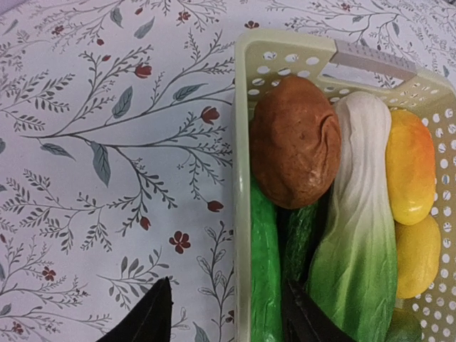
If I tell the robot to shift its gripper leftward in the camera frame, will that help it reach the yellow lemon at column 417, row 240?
no
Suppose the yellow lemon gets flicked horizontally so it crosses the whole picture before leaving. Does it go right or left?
left
